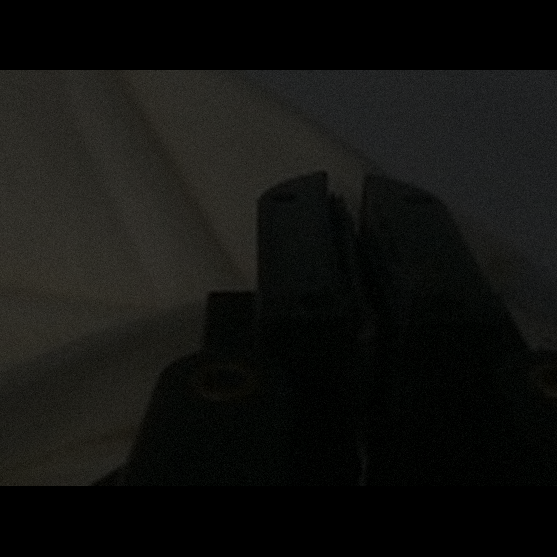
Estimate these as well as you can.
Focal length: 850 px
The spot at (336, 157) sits 11.9 cm from the camera.
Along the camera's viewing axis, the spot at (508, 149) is 12.2 cm out.
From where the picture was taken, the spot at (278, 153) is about 11.4 cm away.
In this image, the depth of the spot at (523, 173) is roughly 12.0 cm.
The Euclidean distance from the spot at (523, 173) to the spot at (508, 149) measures 0.4 cm.
